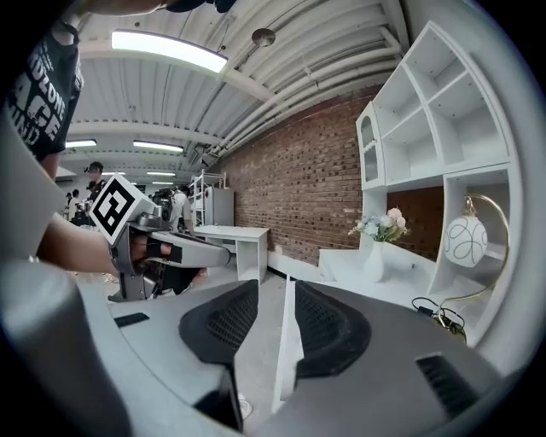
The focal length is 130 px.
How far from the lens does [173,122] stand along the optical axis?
1.98m

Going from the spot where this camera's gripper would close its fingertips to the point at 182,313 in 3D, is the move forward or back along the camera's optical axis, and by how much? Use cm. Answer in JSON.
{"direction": "back", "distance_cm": 5.8}

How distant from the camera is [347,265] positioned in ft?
2.33

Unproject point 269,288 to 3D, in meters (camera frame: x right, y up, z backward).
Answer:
(-0.080, -0.991, -1.638)

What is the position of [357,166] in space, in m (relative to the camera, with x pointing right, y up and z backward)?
(0.866, 0.521, -1.176)

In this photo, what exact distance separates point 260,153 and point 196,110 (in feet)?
5.05

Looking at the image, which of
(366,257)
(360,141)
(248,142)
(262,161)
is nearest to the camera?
(366,257)

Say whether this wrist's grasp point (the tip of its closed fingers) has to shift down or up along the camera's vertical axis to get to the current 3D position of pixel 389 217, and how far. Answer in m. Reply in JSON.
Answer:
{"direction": "up", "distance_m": 0.048}

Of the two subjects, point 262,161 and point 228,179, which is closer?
point 262,161

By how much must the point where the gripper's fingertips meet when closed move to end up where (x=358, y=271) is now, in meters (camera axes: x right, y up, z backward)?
(0.480, -0.261, -0.512)

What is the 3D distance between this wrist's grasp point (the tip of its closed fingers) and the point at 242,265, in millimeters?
1906

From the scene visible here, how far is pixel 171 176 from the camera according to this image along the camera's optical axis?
15.623 ft

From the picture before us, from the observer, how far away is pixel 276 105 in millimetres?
1571

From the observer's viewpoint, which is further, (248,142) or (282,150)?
(248,142)

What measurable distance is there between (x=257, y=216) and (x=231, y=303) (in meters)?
2.33

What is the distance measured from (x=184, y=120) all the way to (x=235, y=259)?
3.14 m

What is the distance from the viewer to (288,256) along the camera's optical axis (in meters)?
1.88

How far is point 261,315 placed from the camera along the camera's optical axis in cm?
113.2

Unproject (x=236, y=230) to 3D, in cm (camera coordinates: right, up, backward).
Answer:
(-62.0, -22.4, -203.2)

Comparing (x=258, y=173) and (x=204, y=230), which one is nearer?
(x=204, y=230)

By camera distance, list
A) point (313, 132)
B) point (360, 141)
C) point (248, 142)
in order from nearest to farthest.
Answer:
1. point (360, 141)
2. point (313, 132)
3. point (248, 142)

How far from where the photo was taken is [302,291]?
0.314ft

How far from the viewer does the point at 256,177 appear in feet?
7.71

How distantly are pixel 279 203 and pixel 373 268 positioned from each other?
158.4cm

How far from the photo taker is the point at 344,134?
4.021 ft

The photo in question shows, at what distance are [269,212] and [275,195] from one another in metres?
0.30

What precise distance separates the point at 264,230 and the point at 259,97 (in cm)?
211.7
